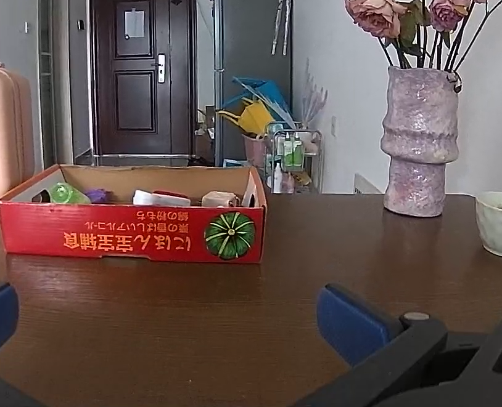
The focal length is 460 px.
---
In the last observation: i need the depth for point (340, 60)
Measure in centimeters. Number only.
199.2
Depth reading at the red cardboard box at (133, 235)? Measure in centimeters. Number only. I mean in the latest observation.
52.5
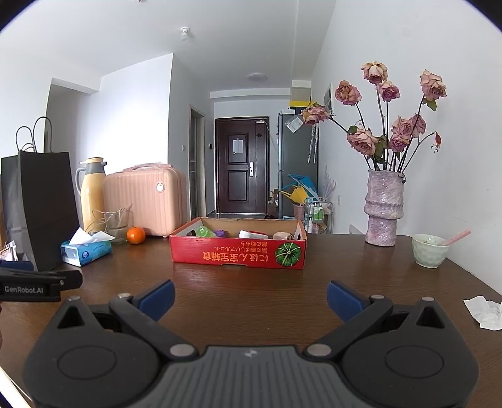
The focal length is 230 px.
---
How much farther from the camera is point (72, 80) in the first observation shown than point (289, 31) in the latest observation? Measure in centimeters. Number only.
210.9
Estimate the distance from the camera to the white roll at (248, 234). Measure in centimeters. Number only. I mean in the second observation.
58.0
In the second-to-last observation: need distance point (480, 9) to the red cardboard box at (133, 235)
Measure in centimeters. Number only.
80.7
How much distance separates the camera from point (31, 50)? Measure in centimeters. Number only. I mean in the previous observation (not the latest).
320.3
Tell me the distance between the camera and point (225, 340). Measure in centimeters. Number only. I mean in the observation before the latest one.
38.7
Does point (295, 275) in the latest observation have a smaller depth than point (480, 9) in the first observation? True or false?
True
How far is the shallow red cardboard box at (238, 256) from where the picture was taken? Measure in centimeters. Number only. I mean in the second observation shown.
53.9
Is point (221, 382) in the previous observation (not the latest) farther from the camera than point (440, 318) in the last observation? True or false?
True
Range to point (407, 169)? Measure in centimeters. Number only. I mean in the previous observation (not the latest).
73.2
